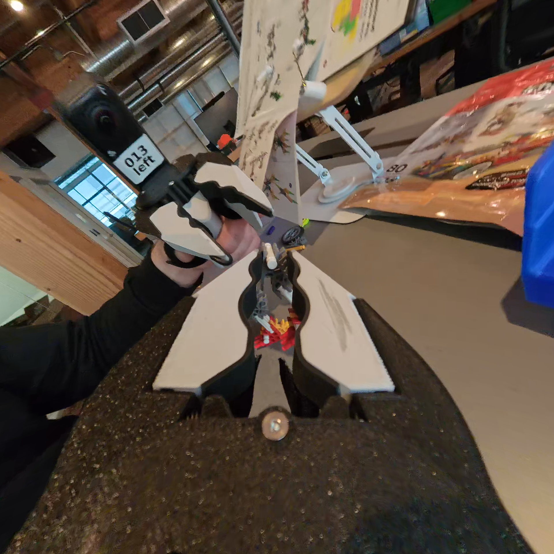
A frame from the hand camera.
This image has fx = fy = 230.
the spot at (x=315, y=158) depth estimate: 702 mm
distance from camera to the spot at (x=475, y=436): 132 mm
depth separation the spot at (x=421, y=158) to the spot at (x=119, y=70): 3376 mm
range to the spot at (x=474, y=280): 191 mm
camera range to the spot at (x=13, y=32): 2963 mm
the spot at (x=49, y=121) camera range: 4519 mm
